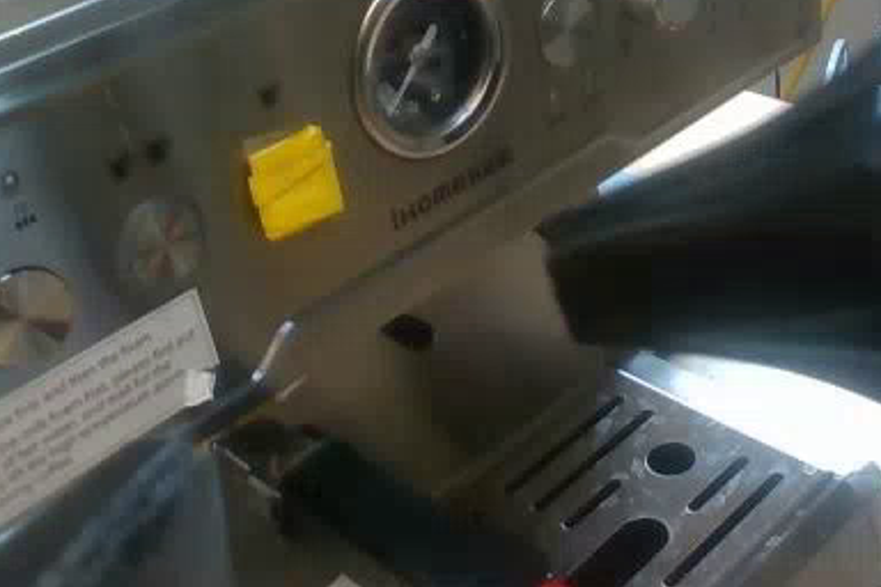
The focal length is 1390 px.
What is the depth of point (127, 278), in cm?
26.2
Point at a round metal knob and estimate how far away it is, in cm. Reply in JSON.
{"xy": [24, 310], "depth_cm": 24.8}
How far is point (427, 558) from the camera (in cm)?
28.9
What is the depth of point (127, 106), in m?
0.255
